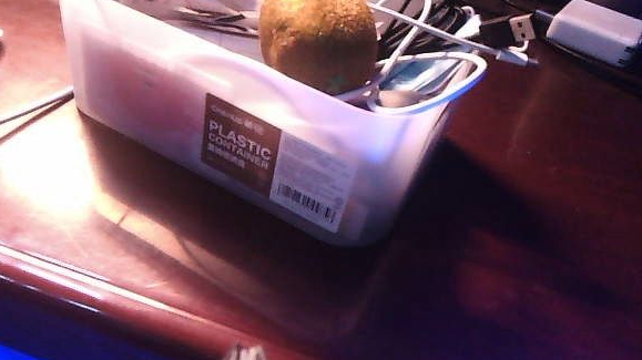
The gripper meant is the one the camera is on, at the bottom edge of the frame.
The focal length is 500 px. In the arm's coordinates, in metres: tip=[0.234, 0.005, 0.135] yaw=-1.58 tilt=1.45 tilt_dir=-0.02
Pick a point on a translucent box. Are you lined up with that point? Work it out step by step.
Translucent box: pixel (154, 95)
Spot straight below the gripper: below the picture
Offset right in the picture ≈ -0.063 m
Offset up in the picture ≈ 0.182 m
Picture right, in the arm's axes = (cos(yaw), sin(yaw)) = (cos(-1.58), sin(-1.58)) = (-0.009, -1.000)
Picture up, in the arm's axes = (-sin(yaw), cos(yaw)) = (1.000, -0.009)
Move = offset right × picture right + offset up × picture up = -0.063 × (-0.009, -1.000) + 0.182 × (1.000, -0.009) = (0.183, 0.061) m
Goal = tip + move = (0.234, 0.005) + (0.183, 0.061) = (0.417, 0.066) m
Distance to move = √(0.183² + 0.061²) = 0.193 m
Lined up (within 0.02 m)? 0.193 ≥ 0.02, so no
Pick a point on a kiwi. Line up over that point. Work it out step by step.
Kiwi: pixel (319, 31)
Spot straight below the gripper: below the picture
Offset right in the picture ≈ 0.019 m
Offset up in the picture ≈ 0.170 m
Picture right, in the arm's axes = (cos(yaw), sin(yaw)) = (cos(-1.58), sin(-1.58)) = (-0.009, -1.000)
Picture up, in the arm's axes = (-sin(yaw), cos(yaw)) = (1.000, -0.009)
Move = offset right × picture right + offset up × picture up = 0.019 × (-0.009, -1.000) + 0.170 × (1.000, -0.009) = (0.170, -0.021) m
Goal = tip + move = (0.234, 0.005) + (0.170, -0.021) = (0.404, -0.016) m
Distance to move = √(0.170² + (-0.021)²) = 0.171 m
Lined up before moving (within 0.02 m)? 0.171 ≥ 0.02, so no
